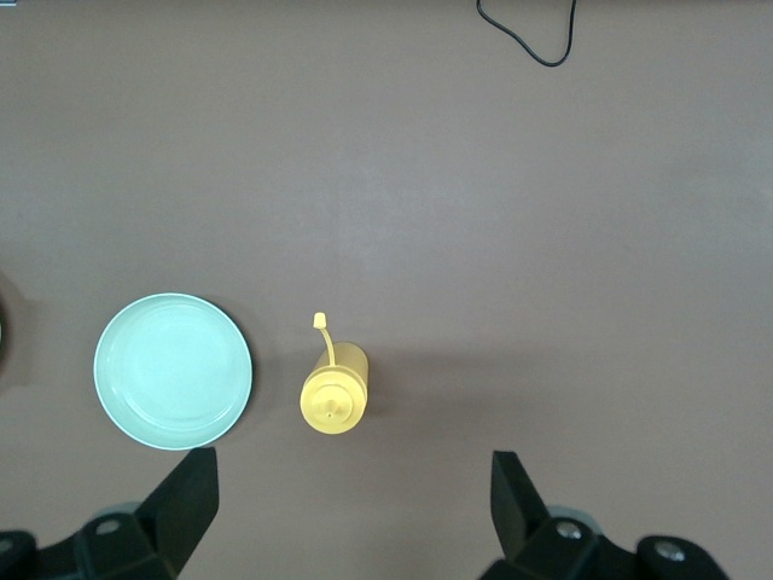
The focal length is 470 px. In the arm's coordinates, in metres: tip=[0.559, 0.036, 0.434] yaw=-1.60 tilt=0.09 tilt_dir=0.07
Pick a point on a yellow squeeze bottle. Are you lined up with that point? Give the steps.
Yellow squeeze bottle: pixel (333, 395)
Where the gripper would land: (381, 330)
Error right in the picture ≈ -0.041 m
Error up in the picture ≈ -0.041 m
Picture right, in the arm's axes = (cos(yaw), sin(yaw)) = (cos(-1.60), sin(-1.60)) = (-0.029, -1.000)
Picture up, in the arm's axes = (-sin(yaw), cos(yaw)) = (1.000, -0.029)
Move = error right × picture right + error up × picture up = -0.041 × (-0.029, -1.000) + (-0.041) × (1.000, -0.029) = (-0.040, 0.042) m
Goal = tip + move = (0.559, 0.036) + (-0.040, 0.042) = (0.519, 0.078) m
Distance to move = √((-0.040)² + 0.042²) = 0.058 m
Lined up (within 0.02 m)? 0.058 ≥ 0.02, so no
